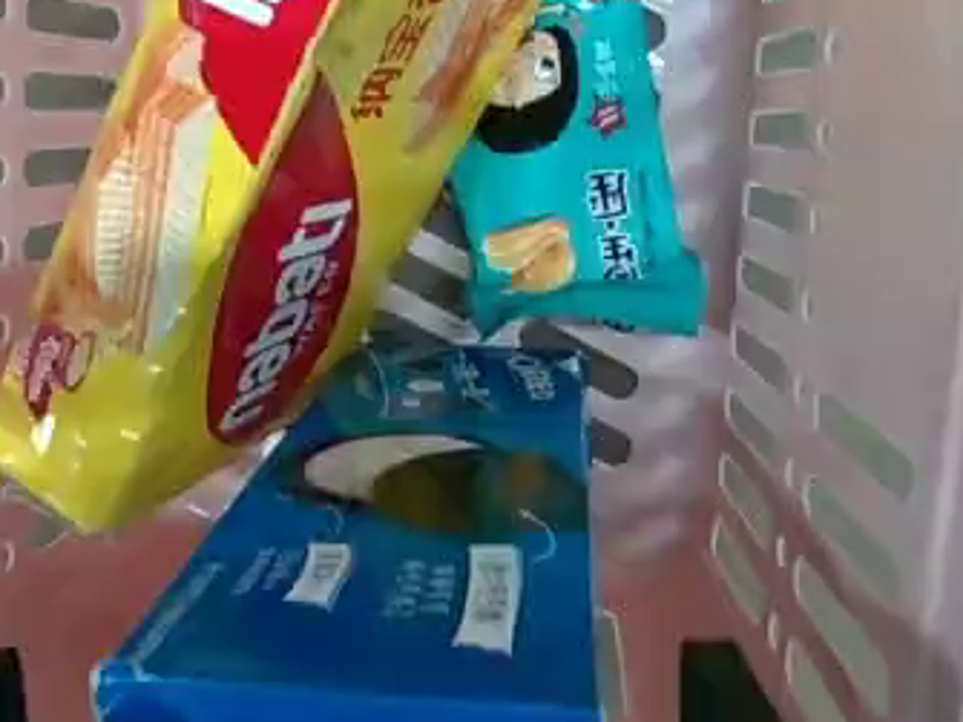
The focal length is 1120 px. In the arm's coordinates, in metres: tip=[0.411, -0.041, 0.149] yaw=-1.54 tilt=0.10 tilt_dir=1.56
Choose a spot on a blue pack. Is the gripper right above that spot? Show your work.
Blue pack: at (363, 674)
Where the gripper would land: (362, 650)
Offset right in the image ~ 0.004 m
Offset up in the image ~ 0.010 m (as if seen from straight overhead; perspective puts the point's pixel below the landing spot)
Image right, in the arm's axes = (cos(yaw), sin(yaw)) = (cos(-1.54), sin(-1.54)) = (0.031, -1.000)
Image up, in the arm's axes = (-sin(yaw), cos(yaw)) = (1.000, 0.031)
Move = offset right * image right + offset up * image up = 0.004 * (0.031, -1.000) + 0.010 * (1.000, 0.031) = (0.010, -0.004) m
New position = tip + move = (0.411, -0.041) + (0.010, -0.004) = (0.421, -0.045) m
Length of the move = sqrt(0.010**2 + (-0.004)**2) = 0.011 m
Lined up (within 0.02 m)? 0.011 < 0.02, so yes
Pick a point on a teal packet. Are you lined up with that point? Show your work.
Teal packet: at (582, 156)
Where the gripper would land: (362, 650)
Offset right in the image ~ 0.034 m
Offset up in the image ~ 0.066 m
Image right, in the arm's axes = (cos(yaw), sin(yaw)) = (cos(-1.54), sin(-1.54)) = (0.031, -1.000)
Image up, in the arm's axes = (-sin(yaw), cos(yaw)) = (1.000, 0.031)
Move = offset right * image right + offset up * image up = 0.034 * (0.031, -1.000) + 0.066 * (1.000, 0.031) = (0.067, -0.032) m
New position = tip + move = (0.411, -0.041) + (0.067, -0.032) = (0.478, -0.073) m
Length of the move = sqrt(0.067**2 + (-0.032)**2) = 0.074 m
Lined up (within 0.02 m)? 0.074 >= 0.02, so no
